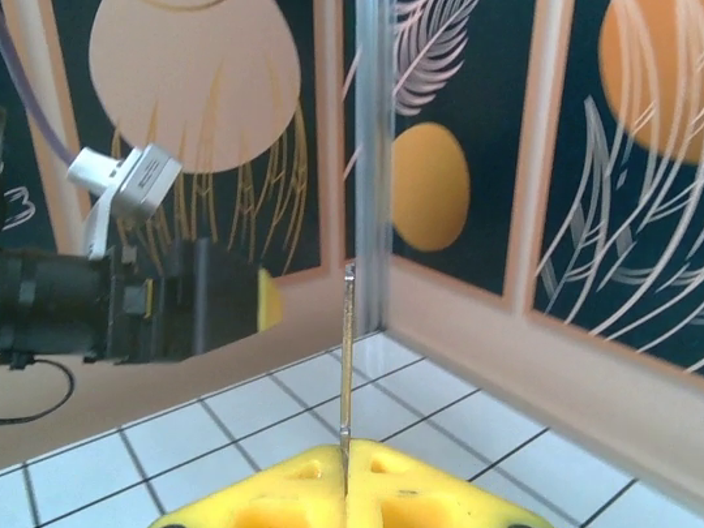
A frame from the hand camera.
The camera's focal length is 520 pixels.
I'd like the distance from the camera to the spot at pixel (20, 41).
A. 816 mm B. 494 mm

B

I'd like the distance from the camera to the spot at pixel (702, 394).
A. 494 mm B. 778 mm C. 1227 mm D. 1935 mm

A

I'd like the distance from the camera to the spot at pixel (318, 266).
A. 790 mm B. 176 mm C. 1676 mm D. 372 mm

A

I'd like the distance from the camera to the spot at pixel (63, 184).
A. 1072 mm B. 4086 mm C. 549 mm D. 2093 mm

C

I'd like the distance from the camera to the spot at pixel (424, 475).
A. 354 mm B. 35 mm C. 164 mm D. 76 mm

D

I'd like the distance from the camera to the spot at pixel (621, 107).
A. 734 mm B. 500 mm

B

